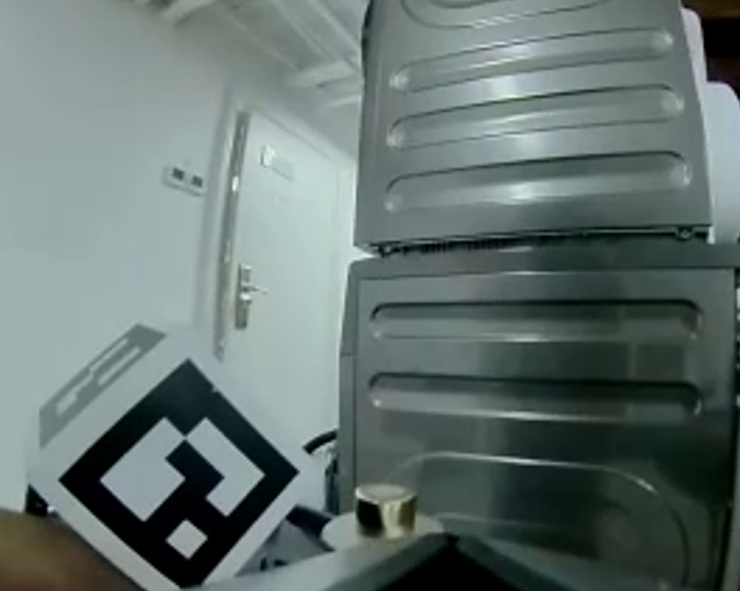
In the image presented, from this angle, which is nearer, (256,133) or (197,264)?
(197,264)

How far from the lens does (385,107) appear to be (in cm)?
59.8

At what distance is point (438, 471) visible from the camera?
494 millimetres

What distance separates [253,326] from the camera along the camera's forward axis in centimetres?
223.3

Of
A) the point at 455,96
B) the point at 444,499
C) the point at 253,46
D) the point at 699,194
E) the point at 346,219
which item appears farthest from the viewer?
the point at 346,219

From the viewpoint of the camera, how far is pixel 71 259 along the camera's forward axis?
150.5 centimetres

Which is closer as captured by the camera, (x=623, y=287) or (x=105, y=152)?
(x=623, y=287)

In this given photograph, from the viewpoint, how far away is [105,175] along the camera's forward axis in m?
1.620

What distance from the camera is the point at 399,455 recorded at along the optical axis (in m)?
0.523

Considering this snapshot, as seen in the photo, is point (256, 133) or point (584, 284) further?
point (256, 133)

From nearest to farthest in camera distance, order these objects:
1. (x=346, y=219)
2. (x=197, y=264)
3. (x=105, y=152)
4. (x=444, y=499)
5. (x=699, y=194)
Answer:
(x=699, y=194)
(x=444, y=499)
(x=105, y=152)
(x=197, y=264)
(x=346, y=219)

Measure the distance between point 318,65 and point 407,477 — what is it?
2.434 m

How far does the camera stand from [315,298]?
2671 millimetres

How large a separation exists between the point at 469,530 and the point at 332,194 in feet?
8.437

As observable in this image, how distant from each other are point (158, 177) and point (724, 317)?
2.051 m

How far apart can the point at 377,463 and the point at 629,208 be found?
449 mm

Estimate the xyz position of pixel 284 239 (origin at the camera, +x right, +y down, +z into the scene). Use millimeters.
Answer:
(-490, -321, 2452)

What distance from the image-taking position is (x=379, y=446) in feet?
1.765

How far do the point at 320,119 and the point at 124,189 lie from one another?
1410 millimetres

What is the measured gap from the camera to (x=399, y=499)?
19.3cm

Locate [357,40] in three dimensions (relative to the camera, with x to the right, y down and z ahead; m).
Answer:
(-0.101, -1.287, 2.015)

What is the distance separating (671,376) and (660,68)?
1.237 ft

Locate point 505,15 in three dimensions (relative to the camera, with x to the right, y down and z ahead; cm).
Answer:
(17.4, -39.9, 52.1)
